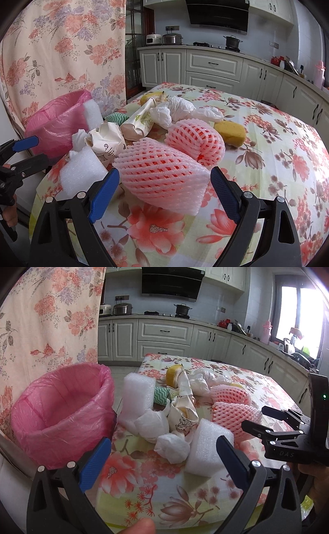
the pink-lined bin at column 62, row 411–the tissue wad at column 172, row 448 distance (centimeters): 34.1
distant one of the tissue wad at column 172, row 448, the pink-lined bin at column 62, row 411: pink-lined bin
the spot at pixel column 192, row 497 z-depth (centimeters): 14.0
